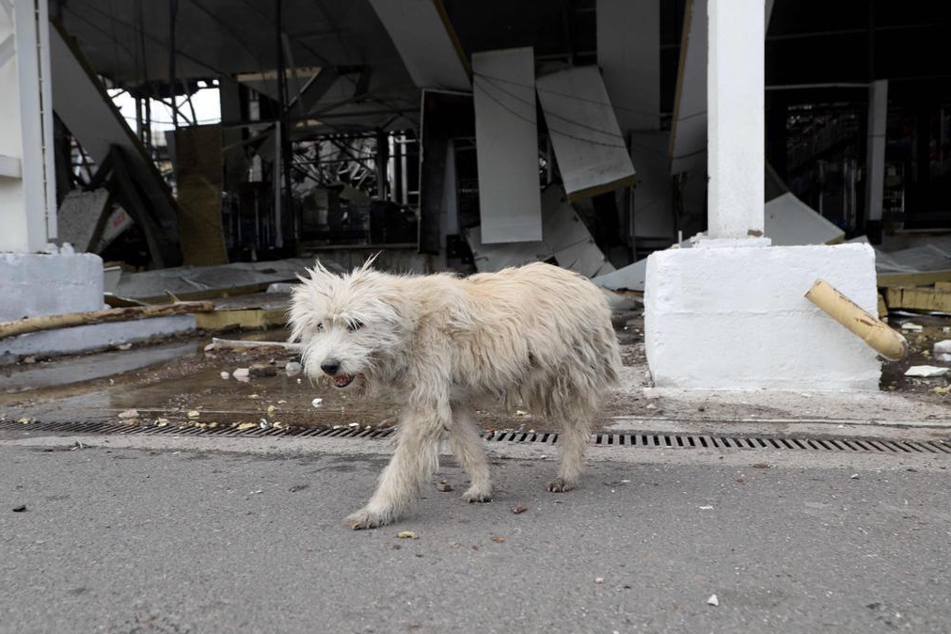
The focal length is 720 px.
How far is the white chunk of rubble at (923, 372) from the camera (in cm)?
565.6
